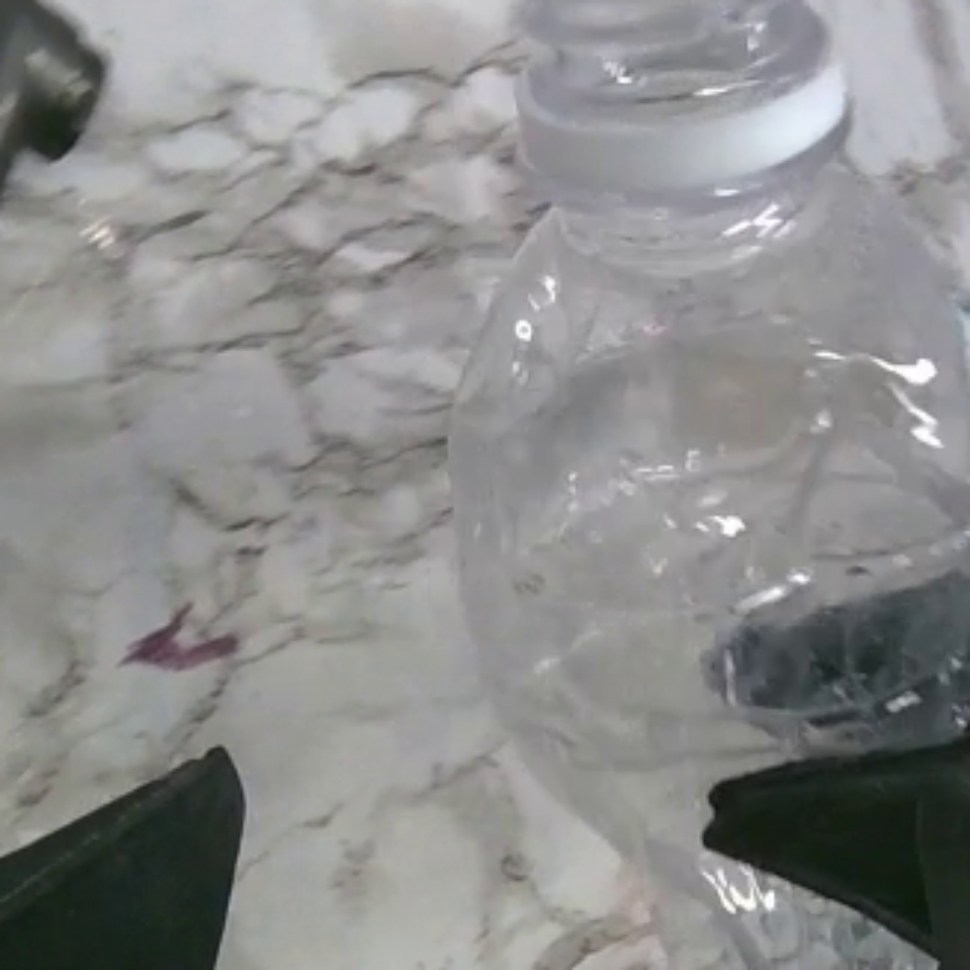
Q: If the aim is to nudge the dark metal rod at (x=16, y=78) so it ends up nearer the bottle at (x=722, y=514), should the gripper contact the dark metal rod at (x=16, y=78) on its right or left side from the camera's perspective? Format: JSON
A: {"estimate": "left"}
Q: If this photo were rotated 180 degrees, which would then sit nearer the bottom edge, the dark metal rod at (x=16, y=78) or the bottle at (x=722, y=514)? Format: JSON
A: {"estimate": "the dark metal rod"}
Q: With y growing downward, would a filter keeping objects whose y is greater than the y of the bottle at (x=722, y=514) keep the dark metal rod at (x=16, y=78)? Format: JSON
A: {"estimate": "no"}
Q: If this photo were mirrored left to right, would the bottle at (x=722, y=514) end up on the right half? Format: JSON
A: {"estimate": "no"}
